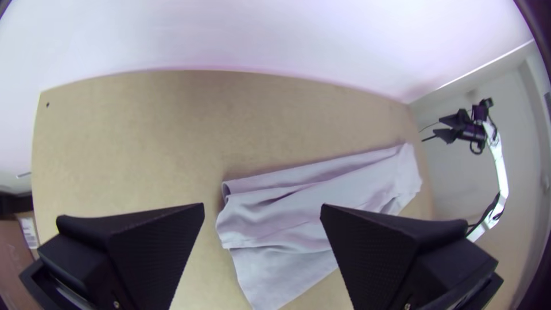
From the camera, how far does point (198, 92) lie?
254mm

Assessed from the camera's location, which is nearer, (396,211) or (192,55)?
(192,55)

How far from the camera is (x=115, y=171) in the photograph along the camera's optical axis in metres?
0.18

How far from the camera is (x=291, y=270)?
0.833ft

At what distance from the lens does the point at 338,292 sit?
0.28 metres

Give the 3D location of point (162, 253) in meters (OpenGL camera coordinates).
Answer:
(-0.038, -0.037, -0.062)

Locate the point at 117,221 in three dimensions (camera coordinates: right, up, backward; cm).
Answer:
(-4.8, -2.1, -5.0)

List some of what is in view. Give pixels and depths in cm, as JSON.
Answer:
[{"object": "shirt", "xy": [287, 221], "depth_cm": 27.2}]

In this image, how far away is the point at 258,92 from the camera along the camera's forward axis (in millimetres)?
303

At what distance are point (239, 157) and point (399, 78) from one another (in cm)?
57.4

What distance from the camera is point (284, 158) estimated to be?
0.30m

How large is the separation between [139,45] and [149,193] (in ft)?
0.60

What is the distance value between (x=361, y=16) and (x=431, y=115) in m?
1.70

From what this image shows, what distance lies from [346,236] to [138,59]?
292mm

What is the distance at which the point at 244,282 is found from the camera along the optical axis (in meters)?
0.22

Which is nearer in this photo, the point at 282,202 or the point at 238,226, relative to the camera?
the point at 238,226

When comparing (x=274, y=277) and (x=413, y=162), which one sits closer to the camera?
(x=274, y=277)

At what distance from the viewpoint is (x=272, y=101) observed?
0.31 metres
